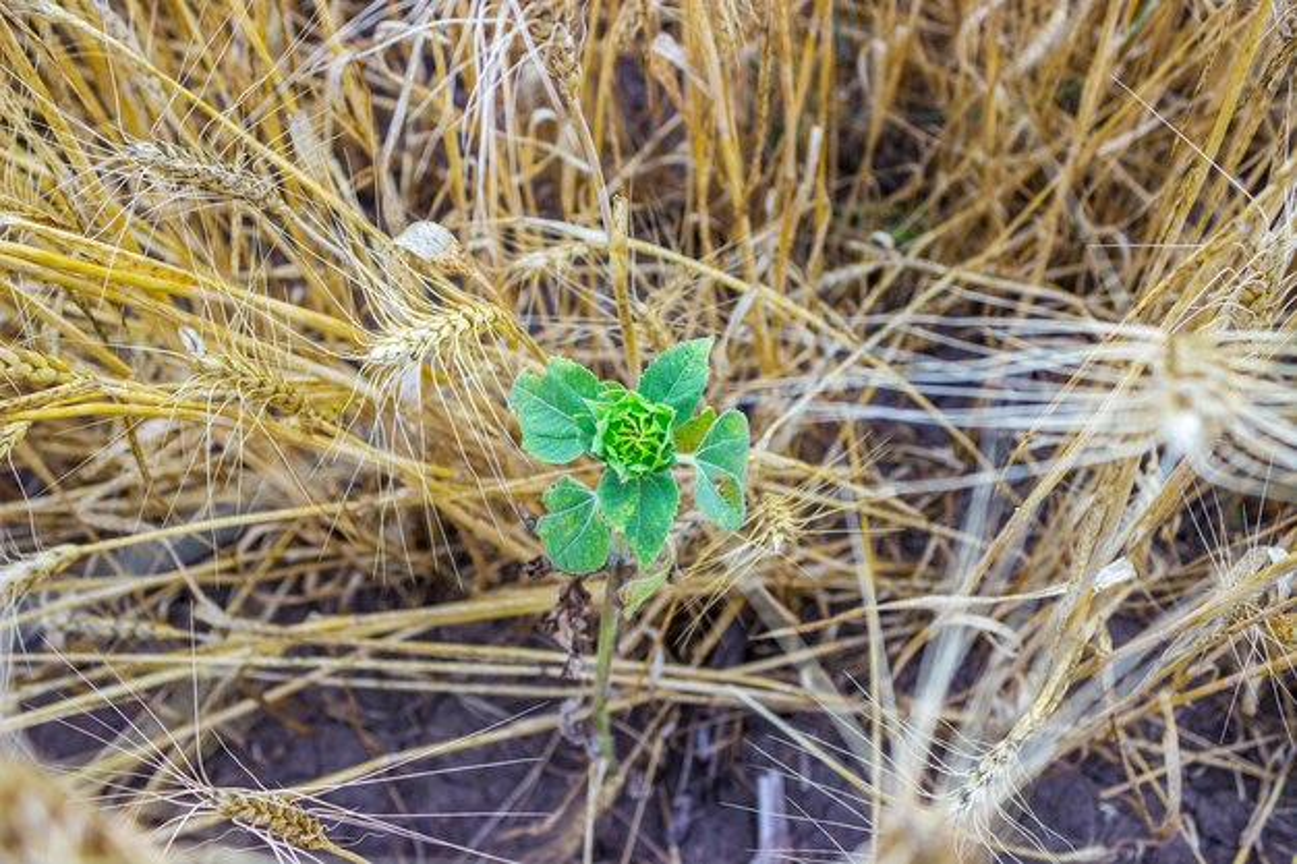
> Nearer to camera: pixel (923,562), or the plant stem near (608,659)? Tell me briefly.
That's the plant stem near (608,659).
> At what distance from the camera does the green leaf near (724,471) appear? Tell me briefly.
81 cm, roughly.
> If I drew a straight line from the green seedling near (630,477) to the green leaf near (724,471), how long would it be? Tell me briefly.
~4 cm
